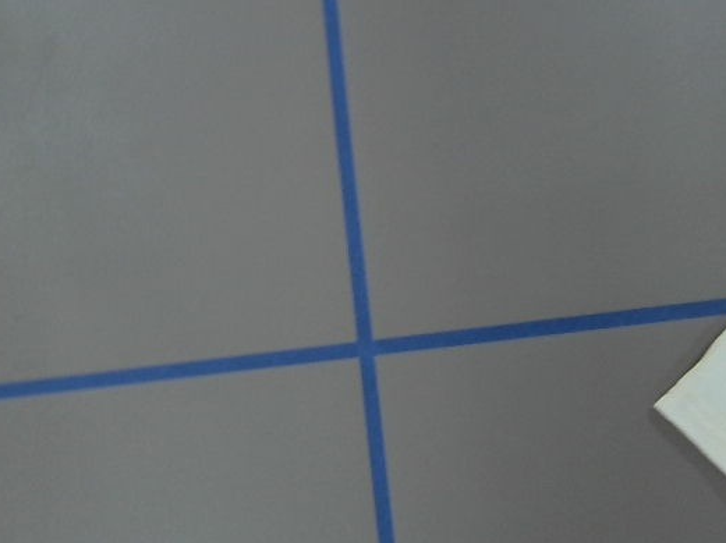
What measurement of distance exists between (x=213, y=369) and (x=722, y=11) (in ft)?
1.294

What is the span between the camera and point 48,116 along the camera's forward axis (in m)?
0.431

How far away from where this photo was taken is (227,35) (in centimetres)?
42.7

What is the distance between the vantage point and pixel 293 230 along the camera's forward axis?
1.362 ft

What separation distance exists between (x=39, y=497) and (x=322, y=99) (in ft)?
1.027

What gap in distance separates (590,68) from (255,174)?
0.224 metres

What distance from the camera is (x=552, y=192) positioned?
406 mm

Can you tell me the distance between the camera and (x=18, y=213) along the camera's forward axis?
428 mm

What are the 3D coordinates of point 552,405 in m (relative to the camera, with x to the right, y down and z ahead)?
(0.116, 0.082, 0.397)

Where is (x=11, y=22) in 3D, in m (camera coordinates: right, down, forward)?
(-0.239, -0.169, 0.437)

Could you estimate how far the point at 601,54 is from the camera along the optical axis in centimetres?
41.0

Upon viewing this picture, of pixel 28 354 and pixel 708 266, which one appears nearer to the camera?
pixel 708 266

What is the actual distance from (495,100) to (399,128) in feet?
0.209

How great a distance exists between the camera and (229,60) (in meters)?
0.425

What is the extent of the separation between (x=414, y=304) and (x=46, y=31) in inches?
12.13

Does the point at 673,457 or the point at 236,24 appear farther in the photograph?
the point at 236,24

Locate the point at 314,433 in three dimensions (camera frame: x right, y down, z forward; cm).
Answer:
(-3.0, 10.1, 40.6)

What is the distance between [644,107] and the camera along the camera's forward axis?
40.6cm

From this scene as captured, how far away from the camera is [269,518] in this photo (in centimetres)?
40.4

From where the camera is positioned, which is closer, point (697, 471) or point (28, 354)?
point (697, 471)

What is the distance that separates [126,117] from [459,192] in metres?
0.224
